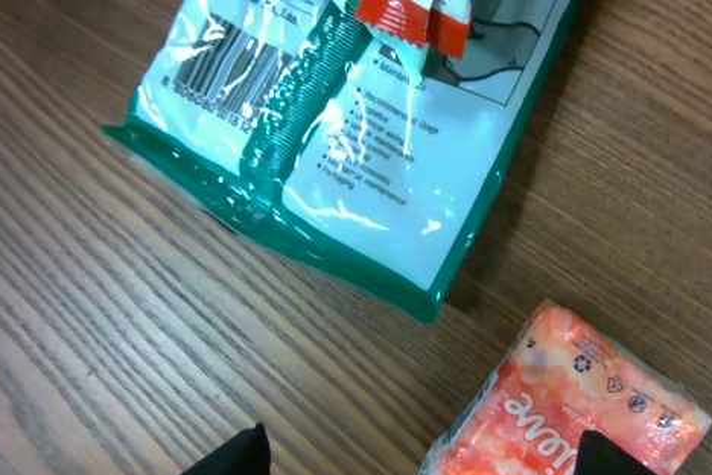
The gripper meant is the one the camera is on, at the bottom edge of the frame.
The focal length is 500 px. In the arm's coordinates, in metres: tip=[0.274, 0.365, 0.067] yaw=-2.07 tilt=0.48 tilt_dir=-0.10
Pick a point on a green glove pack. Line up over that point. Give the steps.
Green glove pack: pixel (350, 137)
Where the gripper would land: (465, 377)
Error right in the picture ≈ -0.037 m
Error up in the picture ≈ 0.080 m
Picture right, in the arm's axes = (cos(yaw), sin(yaw)) = (cos(-2.07), sin(-2.07)) = (-0.479, -0.878)
Picture up, in the arm's axes = (-sin(yaw), cos(yaw)) = (0.878, -0.479)
Move = error right · picture right + error up · picture up = -0.037 · (-0.479, -0.878) + 0.080 · (0.878, -0.479) = (0.088, -0.006) m
New position = tip + move = (0.274, 0.365) + (0.088, -0.006) = (0.362, 0.359) m
Length of the move = √(0.088² + (-0.006)²) = 0.088 m
Lined up before moving (within 0.02 m)? 0.088 ≥ 0.02, so no
